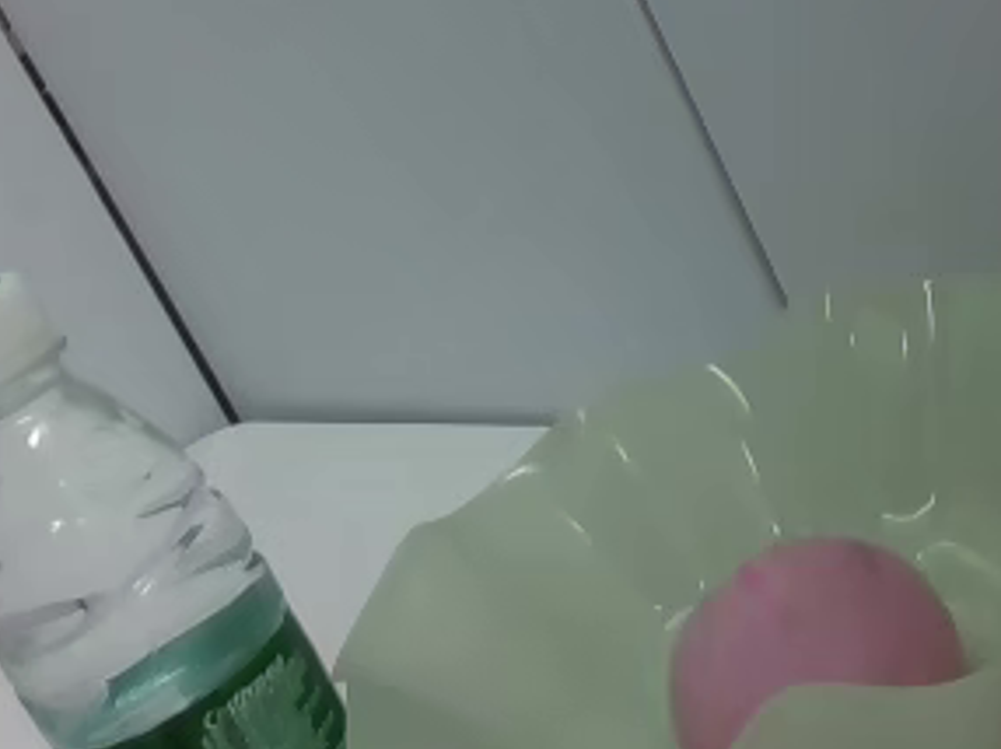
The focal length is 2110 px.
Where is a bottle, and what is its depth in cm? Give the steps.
Position in the image: (148, 642)
Opposite edges: (32, 714), (270, 581)
Apparent span = √((270 − 32)² + (714 − 581)²) = 273 px
Physical span ≈ 5.7 cm
Depth = focal length × physical span ÷ apparent span = 2110 × 5.7 ÷ 273 = 44.1 cm
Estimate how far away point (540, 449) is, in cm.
57.4
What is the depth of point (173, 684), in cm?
45.3
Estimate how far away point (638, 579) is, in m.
0.557
